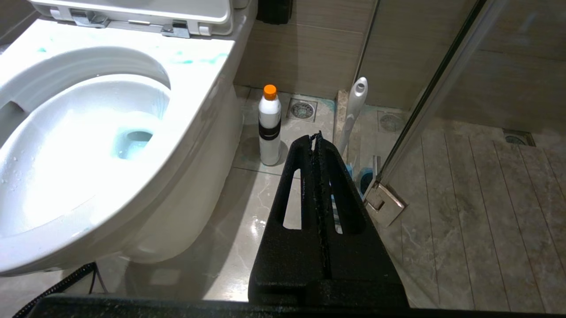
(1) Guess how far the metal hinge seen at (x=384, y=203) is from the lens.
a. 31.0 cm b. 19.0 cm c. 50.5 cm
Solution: c.
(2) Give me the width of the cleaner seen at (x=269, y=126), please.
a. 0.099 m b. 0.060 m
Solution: b.
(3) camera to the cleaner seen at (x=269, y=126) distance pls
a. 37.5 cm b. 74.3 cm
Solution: b.
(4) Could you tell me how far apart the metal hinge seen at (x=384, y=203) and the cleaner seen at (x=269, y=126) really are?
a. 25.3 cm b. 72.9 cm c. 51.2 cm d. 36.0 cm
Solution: d.
